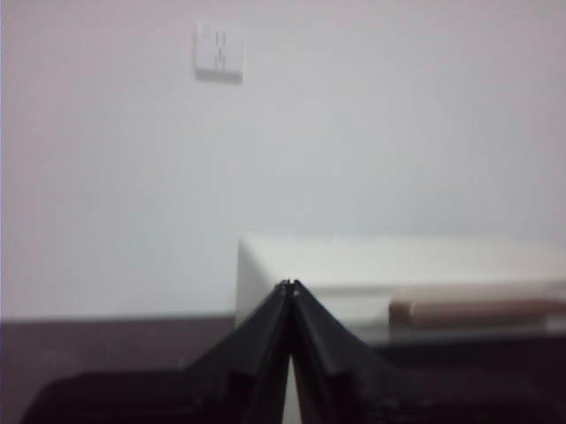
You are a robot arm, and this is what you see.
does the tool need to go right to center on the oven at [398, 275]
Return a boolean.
True
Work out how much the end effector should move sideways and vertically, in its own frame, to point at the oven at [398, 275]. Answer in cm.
Right 8.1 cm, then down 7.9 cm.
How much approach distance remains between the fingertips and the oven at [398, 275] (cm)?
16.2 cm.
